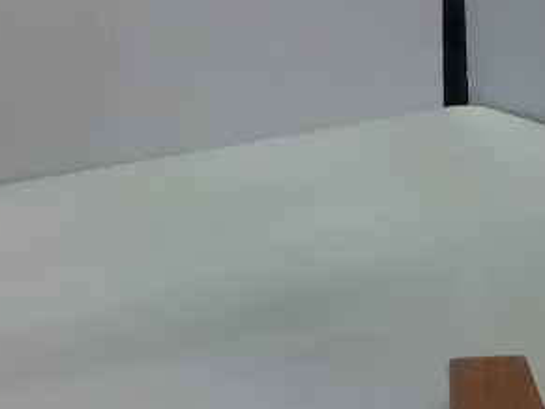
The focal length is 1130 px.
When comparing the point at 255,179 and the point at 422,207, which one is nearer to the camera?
the point at 422,207

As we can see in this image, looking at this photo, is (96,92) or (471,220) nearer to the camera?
(471,220)

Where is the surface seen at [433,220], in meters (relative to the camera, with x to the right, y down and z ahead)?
(0.095, 0.009, 0.664)

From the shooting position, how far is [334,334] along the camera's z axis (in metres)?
0.518

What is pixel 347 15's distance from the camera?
0.864m

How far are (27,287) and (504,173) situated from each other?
0.324 meters

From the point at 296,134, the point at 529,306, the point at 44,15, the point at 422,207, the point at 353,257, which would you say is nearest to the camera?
the point at 529,306

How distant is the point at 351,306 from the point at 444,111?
0.414 meters

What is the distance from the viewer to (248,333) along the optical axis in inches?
20.77

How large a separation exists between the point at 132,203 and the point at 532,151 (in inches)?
11.13

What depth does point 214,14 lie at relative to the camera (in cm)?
81.9

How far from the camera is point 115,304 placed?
22.53 inches

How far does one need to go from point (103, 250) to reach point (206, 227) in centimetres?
6.5

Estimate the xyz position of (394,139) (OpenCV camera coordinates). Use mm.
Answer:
(92, -49, 853)

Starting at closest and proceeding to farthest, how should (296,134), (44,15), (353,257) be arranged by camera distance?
(353,257), (44,15), (296,134)

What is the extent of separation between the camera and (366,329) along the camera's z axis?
52.3cm

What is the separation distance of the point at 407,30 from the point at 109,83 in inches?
9.51

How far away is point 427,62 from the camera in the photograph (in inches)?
35.71

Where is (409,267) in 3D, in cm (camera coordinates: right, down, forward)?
(7.2, 3.3, 59.3)

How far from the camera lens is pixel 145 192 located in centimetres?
75.8

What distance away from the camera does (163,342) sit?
20.67 inches

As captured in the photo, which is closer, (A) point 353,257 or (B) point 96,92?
(A) point 353,257

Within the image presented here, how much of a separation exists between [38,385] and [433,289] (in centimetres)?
19.7
